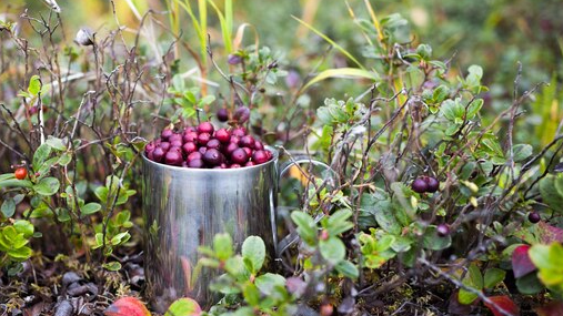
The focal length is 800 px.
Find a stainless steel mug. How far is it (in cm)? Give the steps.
Location: (200, 221)
Opposite edges: (147, 272), (278, 154)
Size in the image = sqrt((278 - 147)^2 + (272 - 154)^2) = 176 px
True size: about 10.1 cm
Distance = focal length * true size / size in the image = 800 * 10.1 / 176 = 45.9 cm
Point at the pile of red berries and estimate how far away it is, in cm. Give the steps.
Location: (208, 148)
Opposite edges: (147, 146), (271, 152)
Size in the image = sqrt((271 - 147)^2 + (152 - 146)^2) = 124 px
True size: about 7.2 cm
Distance = focal length * true size / size in the image = 800 * 7.2 / 124 = 46.5 cm
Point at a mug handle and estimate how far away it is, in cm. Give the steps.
Location: (273, 215)
Opposite edges: (277, 257), (304, 154)
Size in the image = sqrt((304 - 277)^2 + (257 - 154)^2) = 106 px
True size: about 6.4 cm
Distance = focal length * true size / size in the image = 800 * 6.4 / 106 = 48.3 cm
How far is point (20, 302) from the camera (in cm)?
48.5
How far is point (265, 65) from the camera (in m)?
0.54
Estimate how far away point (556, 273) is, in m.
0.38
